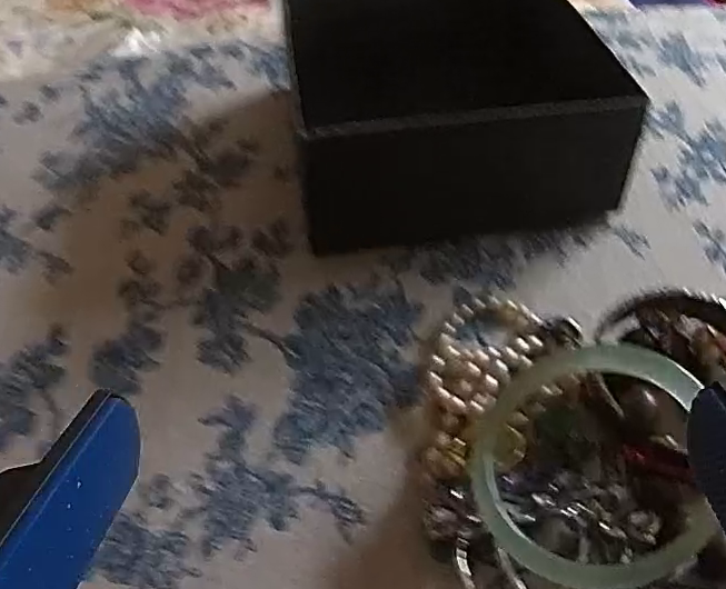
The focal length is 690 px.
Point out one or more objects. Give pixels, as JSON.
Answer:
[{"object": "open black box", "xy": [459, 99]}, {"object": "pale green jade bangle", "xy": [555, 538]}]

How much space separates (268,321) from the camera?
0.777 feet

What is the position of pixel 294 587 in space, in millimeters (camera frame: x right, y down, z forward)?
(-20, 81, 176)

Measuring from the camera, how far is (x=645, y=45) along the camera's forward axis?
1.169 ft

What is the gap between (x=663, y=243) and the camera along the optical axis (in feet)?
0.832

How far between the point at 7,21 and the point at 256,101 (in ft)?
3.052

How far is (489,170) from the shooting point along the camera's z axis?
23.3 centimetres

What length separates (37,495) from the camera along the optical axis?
8.5 cm

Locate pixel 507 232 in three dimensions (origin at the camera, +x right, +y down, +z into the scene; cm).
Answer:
(5.6, -2.3, 26.0)

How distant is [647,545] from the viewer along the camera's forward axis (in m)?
0.163

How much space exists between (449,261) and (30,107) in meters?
0.246

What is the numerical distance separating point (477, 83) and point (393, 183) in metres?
0.118

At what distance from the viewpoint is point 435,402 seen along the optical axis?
209 mm

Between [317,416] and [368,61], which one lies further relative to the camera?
[368,61]

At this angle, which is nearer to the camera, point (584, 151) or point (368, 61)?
point (584, 151)

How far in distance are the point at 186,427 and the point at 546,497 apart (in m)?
0.110

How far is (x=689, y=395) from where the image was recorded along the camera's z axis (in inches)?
6.99

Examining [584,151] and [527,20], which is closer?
[584,151]
